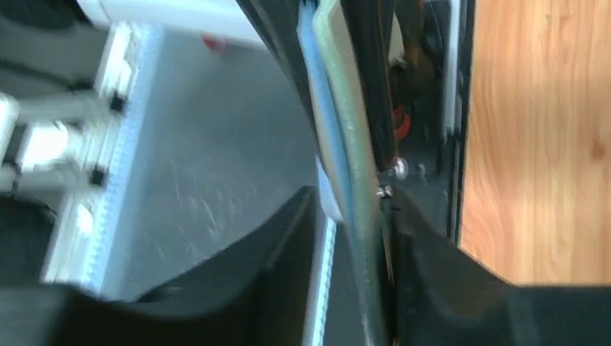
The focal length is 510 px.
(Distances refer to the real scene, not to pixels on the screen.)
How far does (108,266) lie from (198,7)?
0.431 metres

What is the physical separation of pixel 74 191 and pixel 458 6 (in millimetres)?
590

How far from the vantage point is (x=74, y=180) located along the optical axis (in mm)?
754

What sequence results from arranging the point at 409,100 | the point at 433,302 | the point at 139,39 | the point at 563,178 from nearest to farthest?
the point at 433,302 → the point at 563,178 → the point at 409,100 → the point at 139,39

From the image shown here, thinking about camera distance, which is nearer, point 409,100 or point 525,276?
point 525,276

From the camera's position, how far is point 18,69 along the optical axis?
1.907 metres

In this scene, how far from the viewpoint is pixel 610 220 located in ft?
1.235

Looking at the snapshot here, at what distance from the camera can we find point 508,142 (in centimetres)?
43.8

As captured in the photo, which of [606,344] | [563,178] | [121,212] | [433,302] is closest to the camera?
[606,344]

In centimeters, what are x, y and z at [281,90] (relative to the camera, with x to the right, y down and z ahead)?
(-2.7, -9.8, 60.8)

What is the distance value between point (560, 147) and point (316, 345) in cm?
28.9

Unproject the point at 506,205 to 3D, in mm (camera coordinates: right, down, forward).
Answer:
(175, 29, 427)

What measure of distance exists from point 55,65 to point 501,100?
170.7 cm

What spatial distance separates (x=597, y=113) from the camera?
0.400 m

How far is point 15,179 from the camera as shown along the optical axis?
0.840 meters

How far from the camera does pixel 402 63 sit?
1.274ft

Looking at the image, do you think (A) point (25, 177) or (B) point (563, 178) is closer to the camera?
(B) point (563, 178)

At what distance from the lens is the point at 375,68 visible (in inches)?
4.76

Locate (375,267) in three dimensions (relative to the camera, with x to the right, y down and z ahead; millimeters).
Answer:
(16, 21, 114)

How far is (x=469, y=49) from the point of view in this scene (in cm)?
48.3

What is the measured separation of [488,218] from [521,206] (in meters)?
0.030
